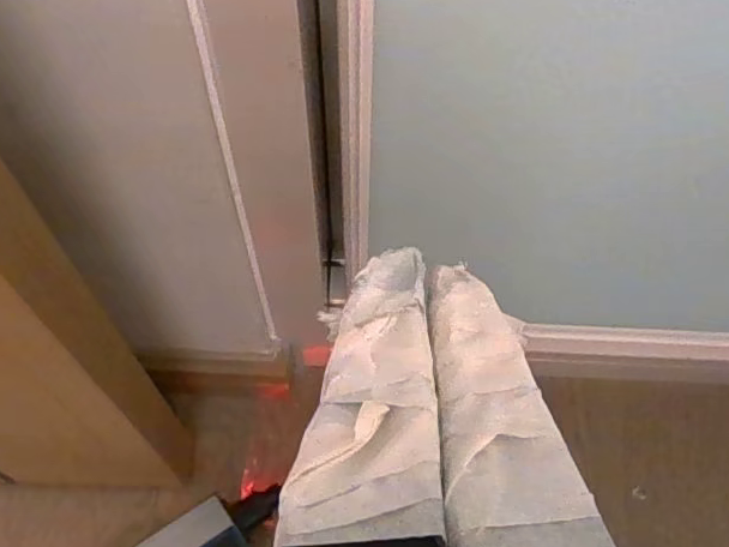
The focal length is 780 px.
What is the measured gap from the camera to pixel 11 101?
0.415 m

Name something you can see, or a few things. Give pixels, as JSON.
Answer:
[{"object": "door", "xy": [714, 101]}]

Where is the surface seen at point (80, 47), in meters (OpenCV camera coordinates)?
(-0.138, -0.110, 0.383)

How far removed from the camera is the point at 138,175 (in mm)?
477

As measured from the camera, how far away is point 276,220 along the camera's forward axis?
52.5 centimetres

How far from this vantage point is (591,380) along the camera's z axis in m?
0.717

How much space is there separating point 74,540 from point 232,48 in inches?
18.69

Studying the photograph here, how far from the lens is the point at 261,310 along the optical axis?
63.9cm

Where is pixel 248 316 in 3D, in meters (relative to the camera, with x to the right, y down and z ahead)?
(-0.097, 0.036, 0.653)

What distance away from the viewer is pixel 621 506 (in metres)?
0.664

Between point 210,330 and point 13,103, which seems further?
point 210,330

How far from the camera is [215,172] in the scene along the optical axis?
47.7cm

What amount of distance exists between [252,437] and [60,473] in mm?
165

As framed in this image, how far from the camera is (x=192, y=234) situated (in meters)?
0.537

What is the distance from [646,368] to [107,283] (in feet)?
1.549

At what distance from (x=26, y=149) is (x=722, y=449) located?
0.607 metres
